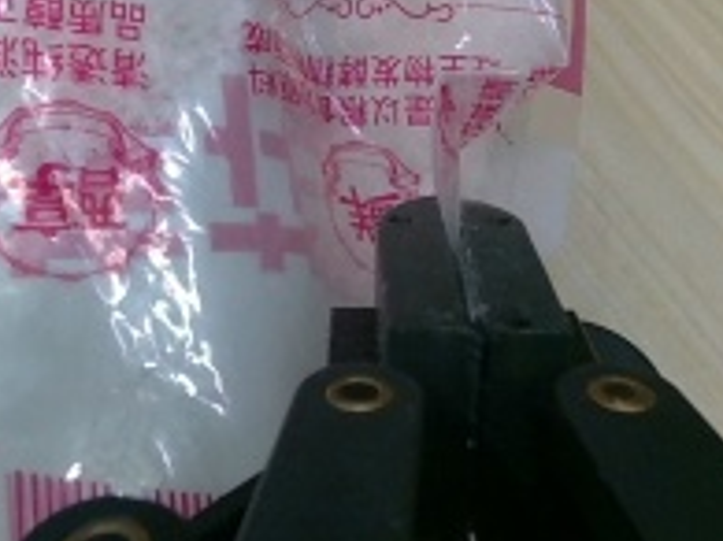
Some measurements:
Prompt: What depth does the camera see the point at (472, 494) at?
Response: 8.3 cm

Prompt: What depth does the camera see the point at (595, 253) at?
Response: 23.1 cm

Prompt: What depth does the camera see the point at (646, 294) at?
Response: 22.7 cm

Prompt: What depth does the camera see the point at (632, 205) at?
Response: 23.6 cm

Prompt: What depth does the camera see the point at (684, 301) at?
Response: 22.5 cm

